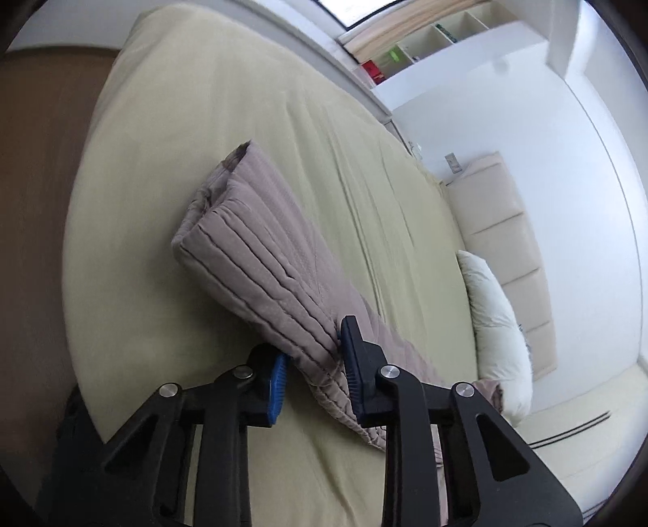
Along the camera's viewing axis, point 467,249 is 163.7 centimeters out.
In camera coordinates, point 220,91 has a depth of 18.1 centimeters.
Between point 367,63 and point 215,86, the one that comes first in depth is point 215,86.
